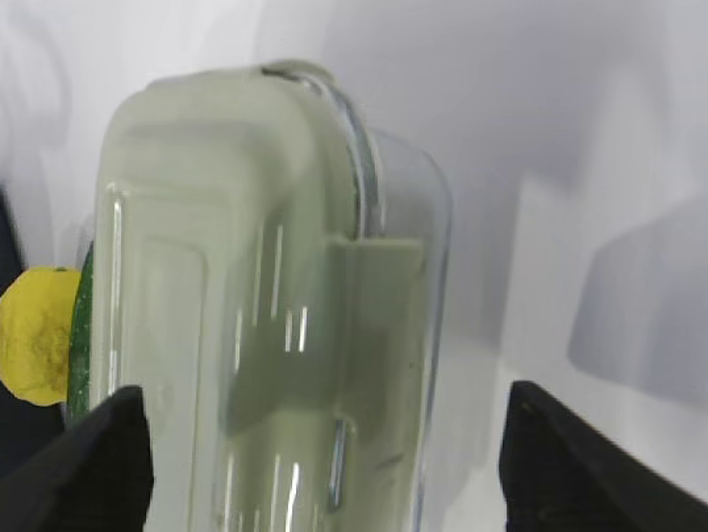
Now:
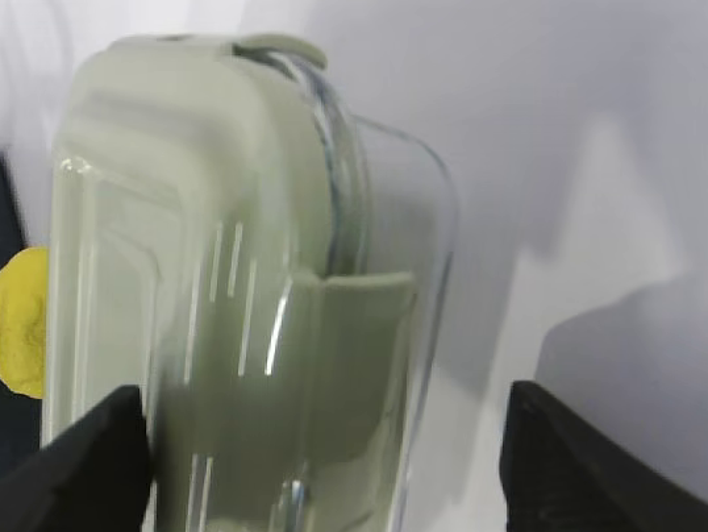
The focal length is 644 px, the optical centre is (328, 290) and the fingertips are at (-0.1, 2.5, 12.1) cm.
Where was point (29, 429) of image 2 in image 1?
[43, 431]
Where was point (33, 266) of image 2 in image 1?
[40, 283]
